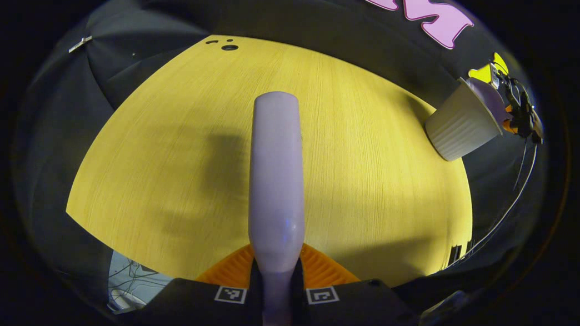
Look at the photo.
Prompt: Of the two, pixel (153, 150) and pixel (273, 216), which one is farther back?
Response: pixel (153, 150)

Prompt: Of the two, pixel (382, 172) and pixel (159, 125), which one is farther back?
Response: pixel (382, 172)

Prompt: Of the two, pixel (414, 114) and pixel (402, 169), which one is farther back?
Response: pixel (414, 114)

Prompt: Give the depth of pixel (264, 168) relative to the camera. Round it.
Response: 11cm

Prompt: Quick check: how far is pixel (153, 150) from pixel (402, 169)? Round it.
Response: 51cm

Prompt: Using depth, how far is pixel (382, 172) from pixel (159, 125)? Round it.
Response: 45cm

